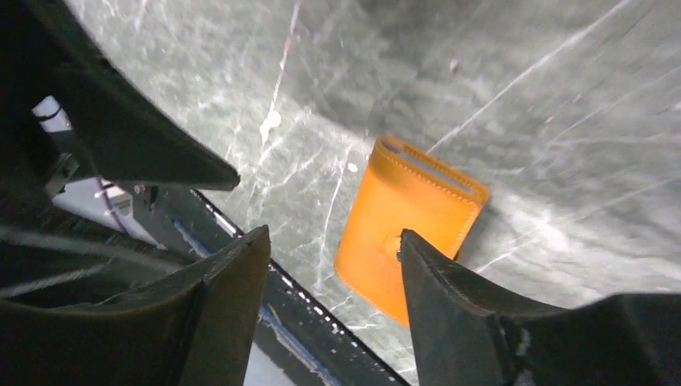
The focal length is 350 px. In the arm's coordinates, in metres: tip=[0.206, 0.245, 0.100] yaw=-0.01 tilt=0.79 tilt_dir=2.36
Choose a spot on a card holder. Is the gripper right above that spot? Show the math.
Card holder: at (417, 196)
Where the gripper would land: (404, 193)
Offset right in the picture ≈ 0.009 m
Offset up in the picture ≈ 0.000 m
Picture right, in the arm's axes = (cos(yaw), sin(yaw)) = (cos(-0.01), sin(-0.01)) = (1.000, -0.010)
Picture up, in the arm's axes = (-sin(yaw), cos(yaw)) = (0.010, 1.000)
Move = offset right * picture right + offset up * picture up = 0.009 * (1.000, -0.010) + 0.000 * (0.010, 1.000) = (0.009, 0.000) m
New position = tip + move = (0.206, 0.245) + (0.009, 0.000) = (0.215, 0.245) m
Distance to move = sqrt(0.009^2 + 0.000^2) = 0.009 m
Lined up (within 0.02 m)? 0.009 < 0.02, so yes
